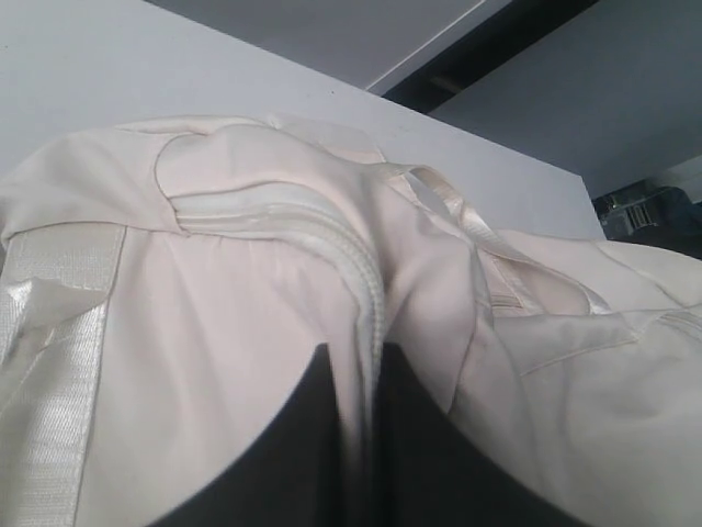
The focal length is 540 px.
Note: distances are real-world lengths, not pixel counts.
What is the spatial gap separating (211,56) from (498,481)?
1.273 ft

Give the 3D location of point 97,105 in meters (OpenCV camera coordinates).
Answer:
(-0.141, -0.074, 0.305)

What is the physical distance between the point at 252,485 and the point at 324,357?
0.040m

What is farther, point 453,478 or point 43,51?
point 43,51

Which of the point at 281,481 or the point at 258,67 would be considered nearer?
the point at 281,481

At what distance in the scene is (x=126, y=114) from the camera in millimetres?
317

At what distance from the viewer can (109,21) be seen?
0.342m

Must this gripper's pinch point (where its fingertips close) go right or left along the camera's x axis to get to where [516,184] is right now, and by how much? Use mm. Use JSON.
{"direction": "right", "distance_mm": 208}

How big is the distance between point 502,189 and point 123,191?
49.2 centimetres

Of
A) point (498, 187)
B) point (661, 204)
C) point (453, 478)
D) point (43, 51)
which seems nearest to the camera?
point (453, 478)

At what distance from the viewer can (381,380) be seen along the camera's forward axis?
0.097 metres

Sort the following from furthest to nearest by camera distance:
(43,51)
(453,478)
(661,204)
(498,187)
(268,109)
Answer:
(661,204)
(498,187)
(268,109)
(43,51)
(453,478)

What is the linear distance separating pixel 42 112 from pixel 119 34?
0.298ft

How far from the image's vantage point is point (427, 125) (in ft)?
1.978

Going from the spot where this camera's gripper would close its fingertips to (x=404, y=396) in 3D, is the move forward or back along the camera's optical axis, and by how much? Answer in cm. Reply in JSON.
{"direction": "back", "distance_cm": 3.0}

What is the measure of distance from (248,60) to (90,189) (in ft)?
0.723

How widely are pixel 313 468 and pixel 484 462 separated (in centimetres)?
2.3

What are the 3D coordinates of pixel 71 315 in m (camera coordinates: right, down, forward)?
(-0.115, 0.032, 0.225)

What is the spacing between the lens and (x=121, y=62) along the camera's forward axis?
33.4 centimetres

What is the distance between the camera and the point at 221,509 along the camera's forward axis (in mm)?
62

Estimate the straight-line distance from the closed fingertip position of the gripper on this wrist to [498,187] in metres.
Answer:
0.557

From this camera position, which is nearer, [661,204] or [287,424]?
[287,424]

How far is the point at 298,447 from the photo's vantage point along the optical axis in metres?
0.076

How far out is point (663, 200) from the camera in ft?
7.090

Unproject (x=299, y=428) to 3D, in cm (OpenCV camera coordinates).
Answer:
(-0.8, 2.9, 8.2)

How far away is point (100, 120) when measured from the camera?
0.992ft

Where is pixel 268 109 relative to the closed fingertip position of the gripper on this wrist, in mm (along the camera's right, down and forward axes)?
(-65, -131, 297)
